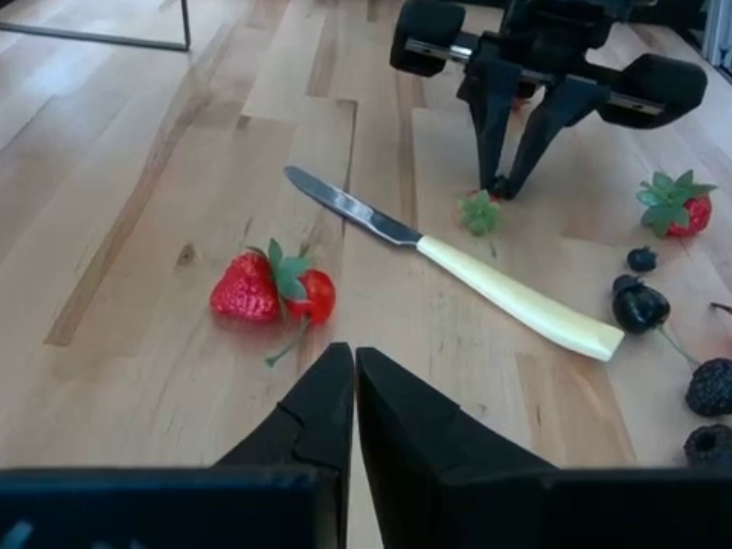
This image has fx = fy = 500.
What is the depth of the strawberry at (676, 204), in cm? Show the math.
Real size: about 3.3 cm
Endpoints: (675, 181), (678, 236)
Size in the image = sqrt((678 - 675)^2 + (236 - 181)^2) = 55 px
Distance from the camera = focal length * real size / size in the image = 500 * 3.3 / 55 = 30.0 cm
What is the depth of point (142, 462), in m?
0.188
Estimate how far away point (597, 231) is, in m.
0.307
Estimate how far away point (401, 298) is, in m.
0.257
